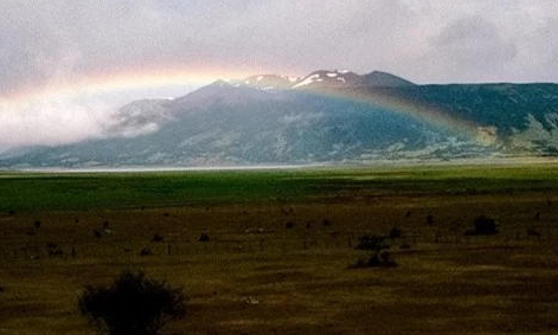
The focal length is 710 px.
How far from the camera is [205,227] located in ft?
210

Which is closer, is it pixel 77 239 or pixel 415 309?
pixel 415 309

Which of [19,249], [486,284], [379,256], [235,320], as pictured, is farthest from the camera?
[19,249]

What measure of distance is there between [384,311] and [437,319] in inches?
86.5

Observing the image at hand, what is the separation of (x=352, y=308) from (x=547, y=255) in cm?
1865

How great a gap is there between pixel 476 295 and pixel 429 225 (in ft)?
112

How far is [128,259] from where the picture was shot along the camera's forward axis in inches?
1696

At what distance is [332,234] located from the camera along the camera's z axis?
183 feet

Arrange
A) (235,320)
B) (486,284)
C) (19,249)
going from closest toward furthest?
1. (235,320)
2. (486,284)
3. (19,249)

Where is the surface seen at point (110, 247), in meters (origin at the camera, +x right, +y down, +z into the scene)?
(-11.66, 5.57, 49.87)

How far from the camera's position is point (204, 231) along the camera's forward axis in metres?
61.0

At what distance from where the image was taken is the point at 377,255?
39.2 m

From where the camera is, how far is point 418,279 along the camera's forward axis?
3279cm

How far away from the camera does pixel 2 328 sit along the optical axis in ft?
79.6

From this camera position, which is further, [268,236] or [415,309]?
[268,236]

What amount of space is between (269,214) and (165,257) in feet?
108

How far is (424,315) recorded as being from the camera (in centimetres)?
2470

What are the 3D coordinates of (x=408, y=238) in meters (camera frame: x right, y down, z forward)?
(9.38, 5.15, 52.10)

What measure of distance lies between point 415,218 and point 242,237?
20.8 metres

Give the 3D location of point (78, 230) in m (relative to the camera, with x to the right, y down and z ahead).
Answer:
(-17.54, 5.49, 62.94)

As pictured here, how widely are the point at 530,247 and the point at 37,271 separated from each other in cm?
2888

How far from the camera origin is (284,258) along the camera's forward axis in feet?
138

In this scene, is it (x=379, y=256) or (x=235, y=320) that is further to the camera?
(x=379, y=256)
